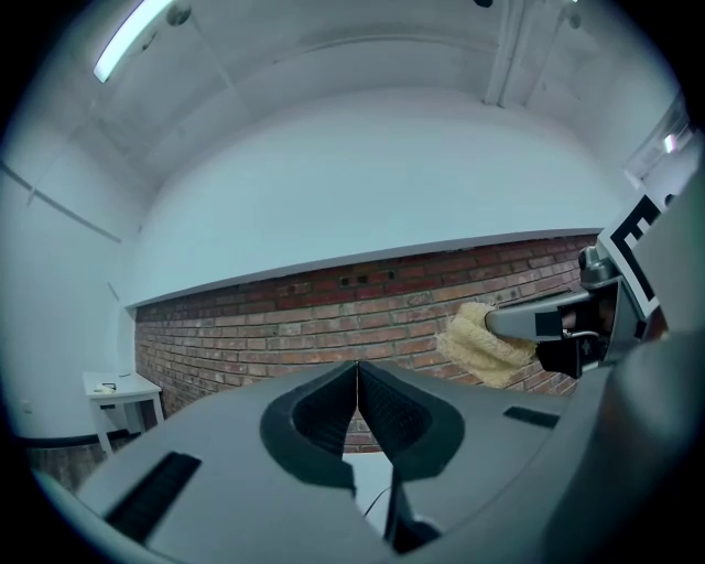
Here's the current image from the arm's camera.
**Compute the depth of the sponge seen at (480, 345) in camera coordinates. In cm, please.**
14.6 centimeters

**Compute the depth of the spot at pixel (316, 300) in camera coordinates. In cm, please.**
67.8 centimeters

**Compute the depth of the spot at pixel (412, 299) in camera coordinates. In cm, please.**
62.5 centimeters

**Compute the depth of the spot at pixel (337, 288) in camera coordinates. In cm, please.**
67.9 centimeters

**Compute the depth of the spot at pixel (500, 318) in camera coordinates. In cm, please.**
13.2 centimeters

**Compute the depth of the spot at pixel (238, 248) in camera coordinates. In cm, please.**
64.6 centimeters

